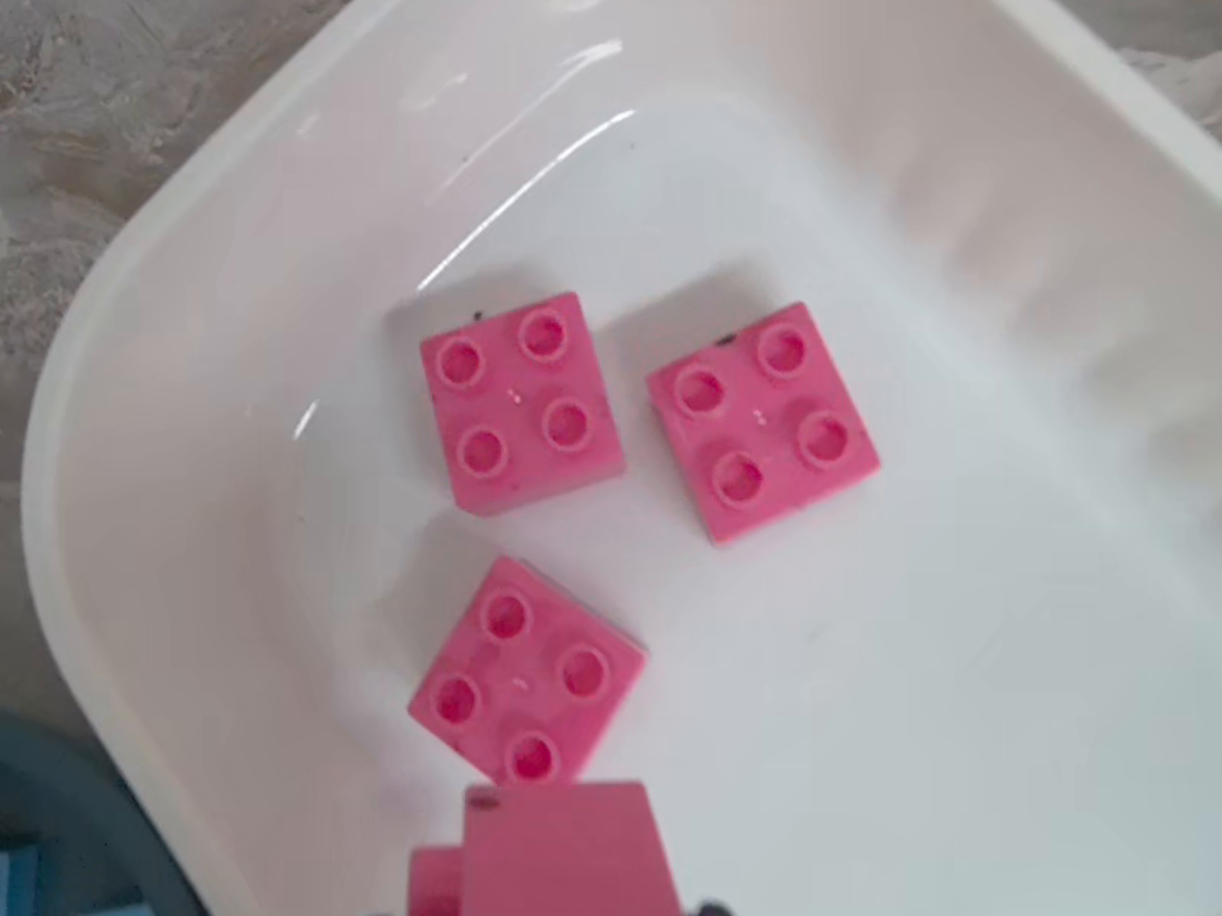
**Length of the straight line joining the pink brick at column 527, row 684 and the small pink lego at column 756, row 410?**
2.4 in

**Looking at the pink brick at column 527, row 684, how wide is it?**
1.2 in

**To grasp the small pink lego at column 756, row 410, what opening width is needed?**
1.3 in

